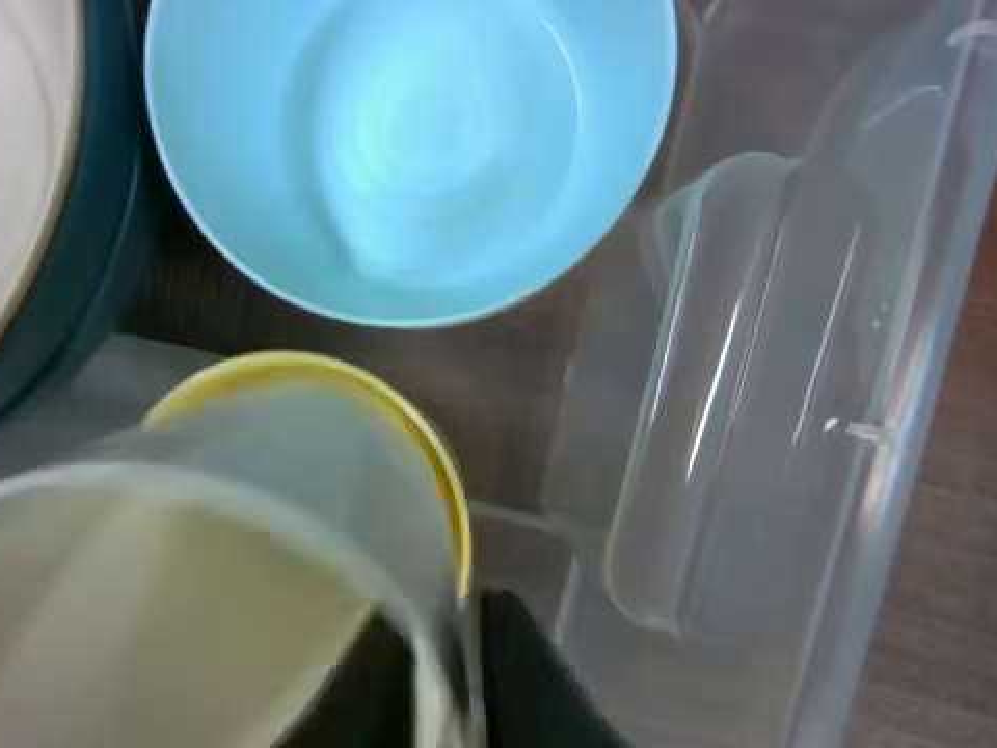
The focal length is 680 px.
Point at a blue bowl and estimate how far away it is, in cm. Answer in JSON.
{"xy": [408, 142], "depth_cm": 19.7}
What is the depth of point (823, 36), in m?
0.211
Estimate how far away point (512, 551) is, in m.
0.223
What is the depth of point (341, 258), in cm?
19.3
